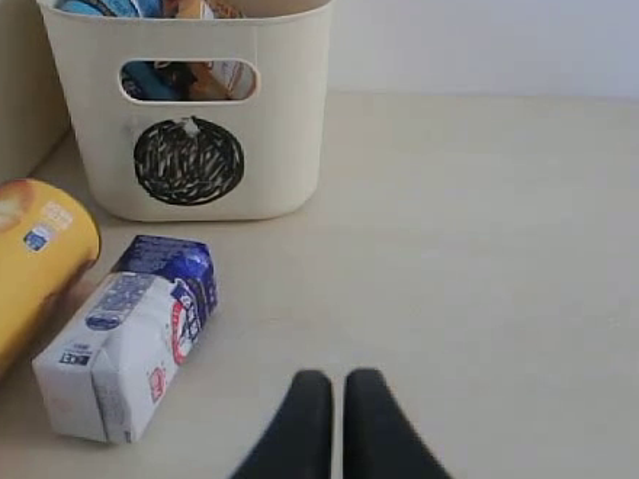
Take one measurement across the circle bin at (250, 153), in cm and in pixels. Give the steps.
Physical span: about 15.6 cm
Edges: (60, 71), (326, 71)
Apparent span = 326 - 60 = 266 px
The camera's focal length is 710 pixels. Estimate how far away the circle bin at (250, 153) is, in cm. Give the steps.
Distance from the camera = focal length * physical span / apparent span = 710 * 15.6 / 266 = 41.6 cm
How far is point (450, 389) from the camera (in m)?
0.366
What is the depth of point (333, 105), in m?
0.651
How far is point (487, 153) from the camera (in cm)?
58.4
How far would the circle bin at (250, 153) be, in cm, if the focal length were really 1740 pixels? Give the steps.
Distance from the camera = focal length * physical span / apparent span = 1740 * 15.6 / 266 = 102.0 cm
